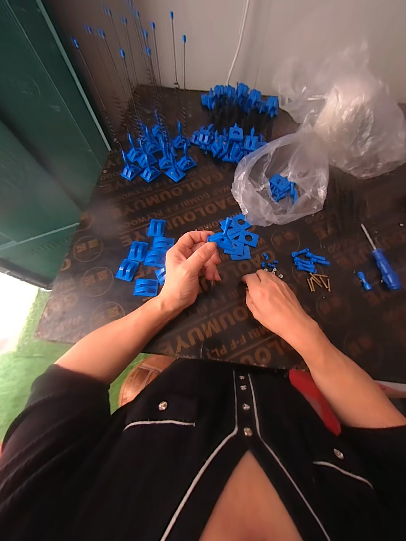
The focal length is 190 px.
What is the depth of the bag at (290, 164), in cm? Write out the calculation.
Edge pixels: (233, 196), (327, 159)
Real size parallel to the image plane ≈ 22.2 cm
Apparent size = √((327 - 233)² + (196 - 159)²) = 101 px
Depth = focal length × real size / apparent size = 190 × 22.2 / 101 = 41.8 cm
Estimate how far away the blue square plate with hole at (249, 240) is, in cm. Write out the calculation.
Edge pixels: (239, 235), (257, 241)
Real size parallel to the image plane ≈ 4.3 cm
Apparent size = √((257 - 239)² + (241 - 235)²) = 19 px
Depth = focal length × real size / apparent size = 190 × 4.3 / 19 = 43.0 cm
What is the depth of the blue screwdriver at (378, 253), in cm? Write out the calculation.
Edge pixels: (360, 224), (401, 288)
Real size parallel to the image plane ≈ 15.8 cm
Apparent size = √((401 - 360)² + (288 - 224)²) = 76 px
Depth = focal length × real size / apparent size = 190 × 15.8 / 76 = 39.5 cm
